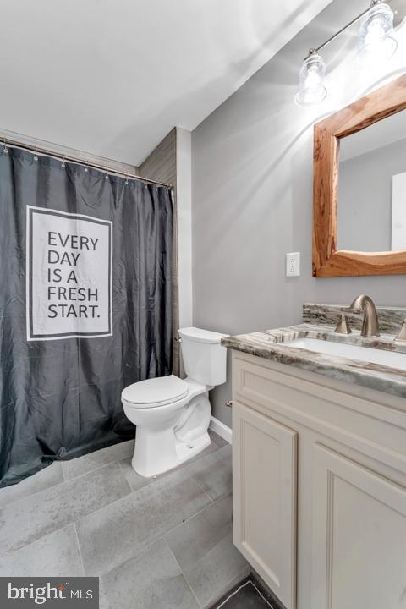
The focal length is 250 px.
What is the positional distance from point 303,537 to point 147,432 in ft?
3.17

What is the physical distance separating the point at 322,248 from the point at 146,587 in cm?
148

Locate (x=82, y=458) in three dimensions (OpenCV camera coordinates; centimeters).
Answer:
(-77, 98, 159)

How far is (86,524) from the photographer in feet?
3.74

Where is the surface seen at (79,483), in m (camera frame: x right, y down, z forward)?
(-0.68, 0.99, 1.38)

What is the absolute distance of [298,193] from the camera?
123cm

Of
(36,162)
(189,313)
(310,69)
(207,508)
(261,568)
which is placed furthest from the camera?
(189,313)

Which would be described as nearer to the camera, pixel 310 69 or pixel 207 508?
pixel 310 69

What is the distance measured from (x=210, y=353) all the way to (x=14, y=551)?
3.99ft

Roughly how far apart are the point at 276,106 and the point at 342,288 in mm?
1026

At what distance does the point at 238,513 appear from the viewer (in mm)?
915

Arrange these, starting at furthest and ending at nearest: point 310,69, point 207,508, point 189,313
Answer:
point 189,313, point 207,508, point 310,69

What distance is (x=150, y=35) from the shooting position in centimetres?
123

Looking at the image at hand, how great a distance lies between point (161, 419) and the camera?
142 cm

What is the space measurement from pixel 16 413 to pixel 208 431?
4.06 feet

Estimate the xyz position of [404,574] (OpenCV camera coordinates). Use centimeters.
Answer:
(40, 54, 50)

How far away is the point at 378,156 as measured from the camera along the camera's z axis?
0.96 m

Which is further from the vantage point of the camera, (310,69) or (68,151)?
(68,151)

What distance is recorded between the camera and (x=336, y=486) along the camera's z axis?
0.60m

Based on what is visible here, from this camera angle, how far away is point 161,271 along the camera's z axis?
199cm

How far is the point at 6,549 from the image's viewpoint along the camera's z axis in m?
1.03

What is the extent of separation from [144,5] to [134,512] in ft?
7.57
